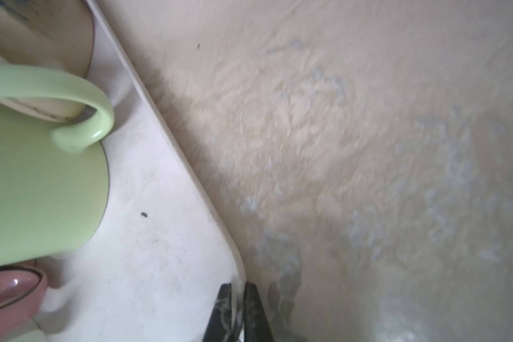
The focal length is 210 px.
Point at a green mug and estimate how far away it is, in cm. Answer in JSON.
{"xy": [25, 181], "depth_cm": 9.7}
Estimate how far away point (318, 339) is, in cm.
9.0
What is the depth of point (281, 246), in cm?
9.8
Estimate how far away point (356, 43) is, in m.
0.09
